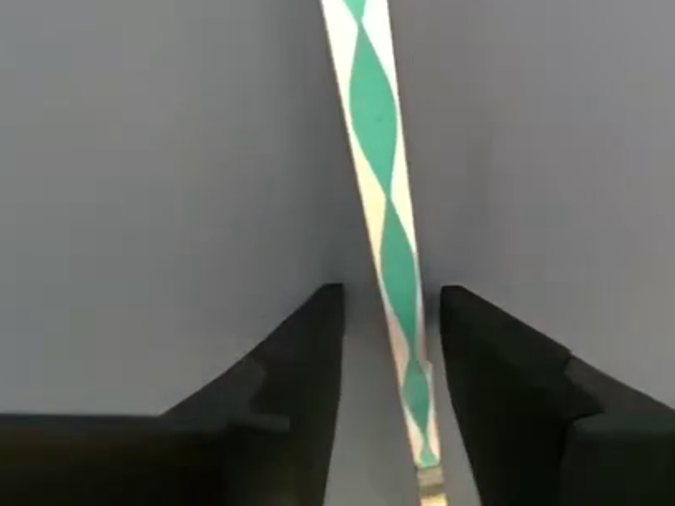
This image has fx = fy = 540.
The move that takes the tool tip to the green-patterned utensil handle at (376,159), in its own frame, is 0.004 m to the left, 0.035 m up and 0.015 m back.
